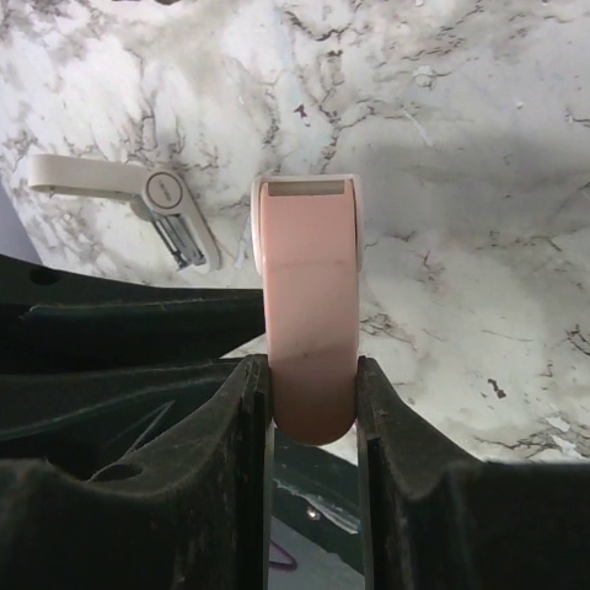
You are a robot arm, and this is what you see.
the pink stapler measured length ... 7 centimeters
